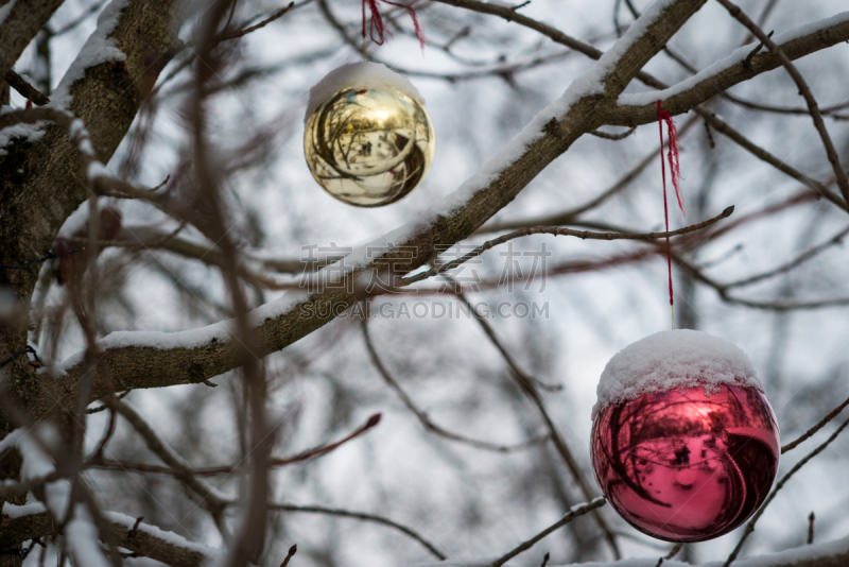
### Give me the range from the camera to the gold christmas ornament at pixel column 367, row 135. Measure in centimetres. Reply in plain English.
Close to 49.0 centimetres.

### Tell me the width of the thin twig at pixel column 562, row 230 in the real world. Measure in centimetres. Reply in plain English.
0.3 centimetres, roughly.

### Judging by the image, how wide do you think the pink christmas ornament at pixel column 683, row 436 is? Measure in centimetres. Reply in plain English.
Close to 8.4 centimetres.

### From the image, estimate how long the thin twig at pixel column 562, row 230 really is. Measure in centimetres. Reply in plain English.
I'd say 15.1 centimetres.

